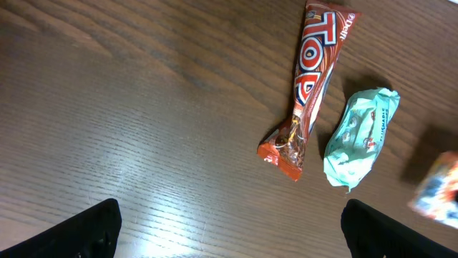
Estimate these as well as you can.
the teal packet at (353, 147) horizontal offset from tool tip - 5.1in to the right
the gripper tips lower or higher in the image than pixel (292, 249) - higher
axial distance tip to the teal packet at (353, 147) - 5.5in
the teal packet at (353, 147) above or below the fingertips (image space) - above
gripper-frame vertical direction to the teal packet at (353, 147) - down
